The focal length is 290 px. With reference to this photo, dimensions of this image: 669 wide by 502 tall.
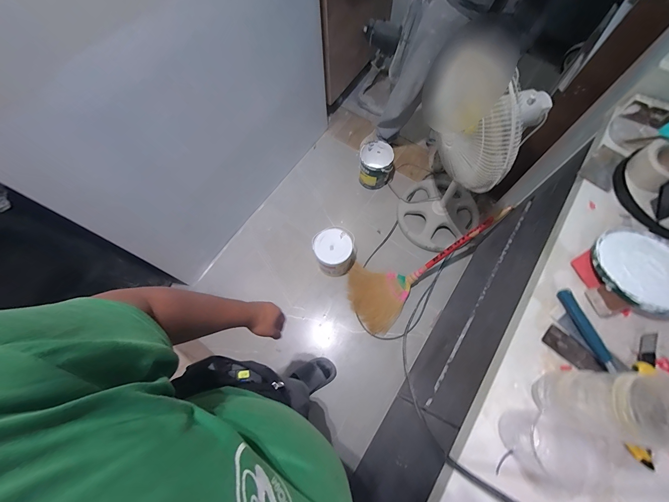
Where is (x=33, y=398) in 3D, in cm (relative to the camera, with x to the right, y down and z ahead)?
(-14.8, 7.3, 14.4)

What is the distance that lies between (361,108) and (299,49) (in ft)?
2.296

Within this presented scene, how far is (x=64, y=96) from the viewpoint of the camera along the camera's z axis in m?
0.607

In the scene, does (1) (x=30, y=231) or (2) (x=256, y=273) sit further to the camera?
(2) (x=256, y=273)

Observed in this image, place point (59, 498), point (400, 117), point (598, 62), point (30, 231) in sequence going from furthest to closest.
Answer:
point (400, 117) > point (598, 62) > point (30, 231) > point (59, 498)

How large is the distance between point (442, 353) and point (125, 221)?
1.174 m

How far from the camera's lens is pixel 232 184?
4.235ft

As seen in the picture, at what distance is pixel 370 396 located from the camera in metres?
1.264

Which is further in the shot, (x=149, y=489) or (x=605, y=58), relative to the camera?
(x=605, y=58)

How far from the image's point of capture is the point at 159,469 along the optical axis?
0.541 ft

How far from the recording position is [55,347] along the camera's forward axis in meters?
0.164

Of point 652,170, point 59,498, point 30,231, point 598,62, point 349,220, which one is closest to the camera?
point 59,498

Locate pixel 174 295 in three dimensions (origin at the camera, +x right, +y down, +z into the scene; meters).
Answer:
(-0.226, 0.063, 0.415)

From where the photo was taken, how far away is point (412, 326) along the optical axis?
137.2cm

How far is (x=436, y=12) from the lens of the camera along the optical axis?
3.138 feet

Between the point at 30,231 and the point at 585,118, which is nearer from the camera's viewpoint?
the point at 30,231

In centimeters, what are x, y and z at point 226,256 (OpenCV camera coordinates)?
(-55.9, 3.0, 151.5)

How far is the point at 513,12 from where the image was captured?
892 mm

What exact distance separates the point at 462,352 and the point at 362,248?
0.791 m

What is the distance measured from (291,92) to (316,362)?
116.5cm

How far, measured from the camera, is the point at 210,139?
3.433ft

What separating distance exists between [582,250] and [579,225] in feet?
0.194

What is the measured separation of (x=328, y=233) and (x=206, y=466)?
114.4cm
